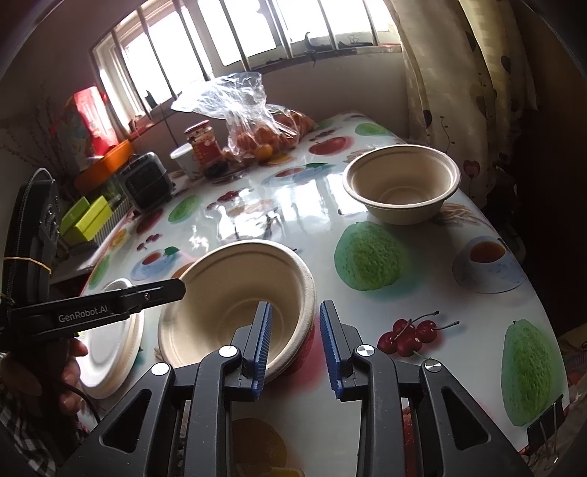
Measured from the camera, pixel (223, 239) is 0.31 metres away.
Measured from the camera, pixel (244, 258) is 0.20 metres away.
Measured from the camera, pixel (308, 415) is 0.13 metres away.
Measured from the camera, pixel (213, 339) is 0.18 metres away.
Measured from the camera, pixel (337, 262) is 0.22 metres away.
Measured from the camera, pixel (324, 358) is 0.16 metres away.
